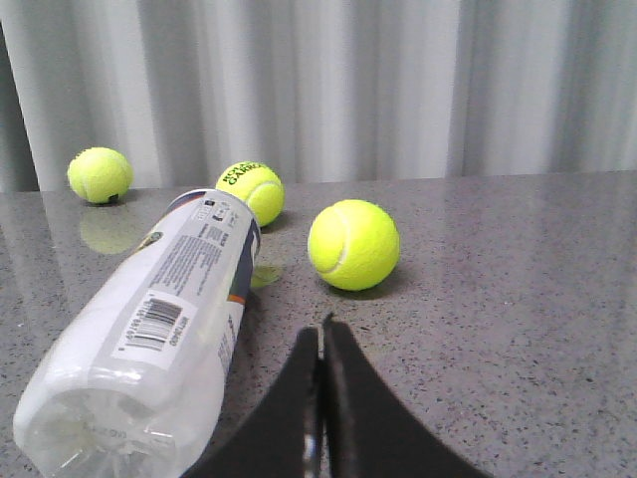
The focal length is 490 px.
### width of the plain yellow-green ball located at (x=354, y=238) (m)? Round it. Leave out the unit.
0.07

